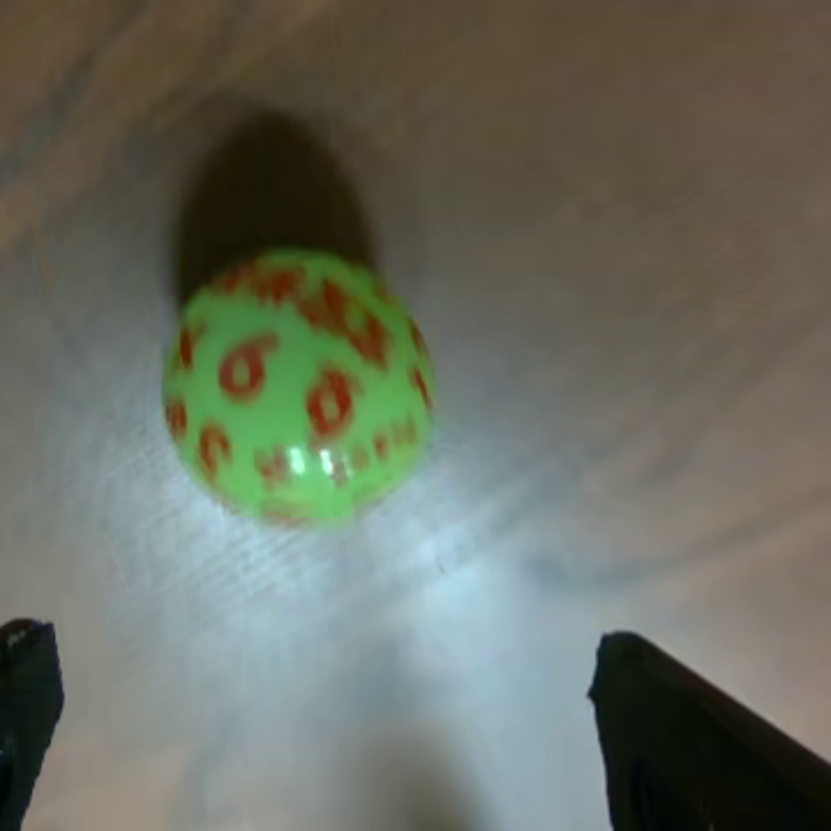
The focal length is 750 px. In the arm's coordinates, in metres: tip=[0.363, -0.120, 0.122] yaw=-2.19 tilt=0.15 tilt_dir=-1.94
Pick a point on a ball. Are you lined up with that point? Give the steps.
Ball: at (298, 379)
Going straight down, the gripper lands at: (275, 456)
Offset right in the image ≈ 0.006 m
Offset up in the image ≈ 0.015 m
Image right, in the arm's axes = (cos(yaw), sin(yaw)) = (cos(-2.19), sin(-2.19)) = (-0.580, -0.814)
Image up, in the arm's axes = (-sin(yaw), cos(yaw)) = (0.814, -0.580)
Move = offset right · image right + offset up · image up = 0.006 · (-0.580, -0.814) + 0.015 · (0.814, -0.580) = (0.009, -0.014) m
Target = tip + move = (0.363, -0.120) + (0.009, -0.014) = (0.372, -0.134) m
Length of the move = √(0.009² + (-0.014)²) = 0.017 m
Lined up (within 0.02 m)? 0.017 < 0.02, so yes
